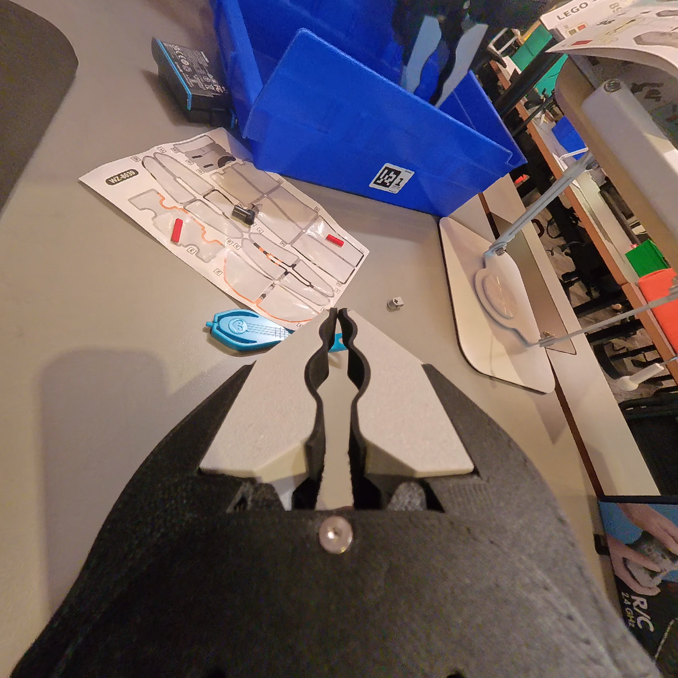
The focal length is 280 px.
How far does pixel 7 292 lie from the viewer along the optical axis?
0.133 meters

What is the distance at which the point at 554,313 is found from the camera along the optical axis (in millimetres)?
451

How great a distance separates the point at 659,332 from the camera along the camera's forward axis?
1149 mm

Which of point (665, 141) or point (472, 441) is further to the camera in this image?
point (665, 141)

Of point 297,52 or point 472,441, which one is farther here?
point 297,52

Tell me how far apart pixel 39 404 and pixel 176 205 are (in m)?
0.139

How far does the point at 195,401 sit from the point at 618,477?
478mm

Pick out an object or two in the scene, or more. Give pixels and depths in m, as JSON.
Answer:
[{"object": "sticker sheet", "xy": [224, 235], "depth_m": 0.204}]

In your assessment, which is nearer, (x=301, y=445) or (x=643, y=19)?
(x=301, y=445)

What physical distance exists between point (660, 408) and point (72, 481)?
1514 millimetres

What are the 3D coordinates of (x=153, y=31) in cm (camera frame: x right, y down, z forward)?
(-16.3, -27.0, 25.0)

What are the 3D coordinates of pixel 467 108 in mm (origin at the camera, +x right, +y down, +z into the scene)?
(163, -292, 360)

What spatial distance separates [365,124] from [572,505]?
39.7cm

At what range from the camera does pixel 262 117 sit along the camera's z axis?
20.4cm

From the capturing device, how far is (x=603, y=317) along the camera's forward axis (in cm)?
261.5

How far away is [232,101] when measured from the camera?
0.783 ft

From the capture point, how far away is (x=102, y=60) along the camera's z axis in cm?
21.1

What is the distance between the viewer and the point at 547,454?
11.50 inches
